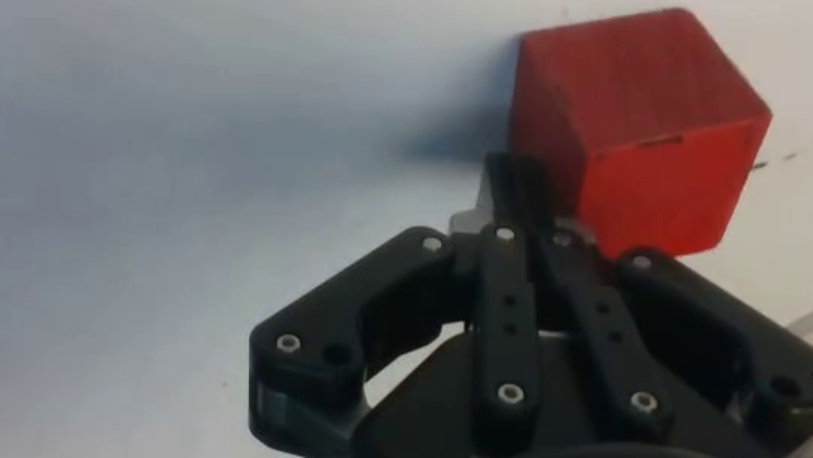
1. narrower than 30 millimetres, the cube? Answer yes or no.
No
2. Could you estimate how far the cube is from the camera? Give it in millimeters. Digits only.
220
